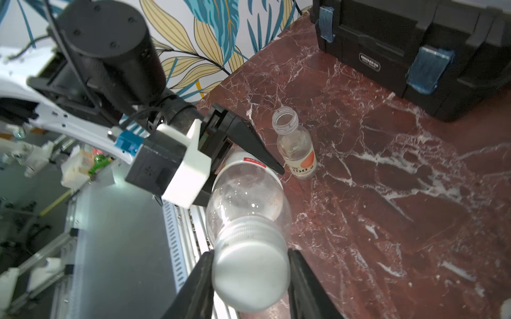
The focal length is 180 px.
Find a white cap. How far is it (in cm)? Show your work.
Location: (251, 263)
Opposite edges: (213, 264), (289, 264)
Span in the image = 289 − 213 = 76 px
Actual span ≈ 3.5 cm
Depth = focal length × actual span ÷ span in the image = 180 × 3.5 ÷ 76 = 8.3 cm
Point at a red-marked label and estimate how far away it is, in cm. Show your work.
Location: (247, 158)
Opposite edges: (244, 158), (266, 165)
Span in the image = √((266 − 244)² + (165 − 158)²) = 23 px
Actual span ≈ 2.2 cm
Depth = focal length × actual span ÷ span in the image = 180 × 2.2 ÷ 23 = 17.2 cm
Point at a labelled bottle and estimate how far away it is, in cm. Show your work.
Location: (295, 146)
Opposite edges: (277, 147), (311, 138)
Span in the image = √((311 − 277)² + (147 − 138)²) = 35 px
Actual span ≈ 6.1 cm
Depth = focal length × actual span ÷ span in the image = 180 × 6.1 ÷ 35 = 31.4 cm
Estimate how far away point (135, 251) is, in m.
0.537
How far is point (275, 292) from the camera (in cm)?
8.3
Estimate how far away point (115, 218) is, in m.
0.629
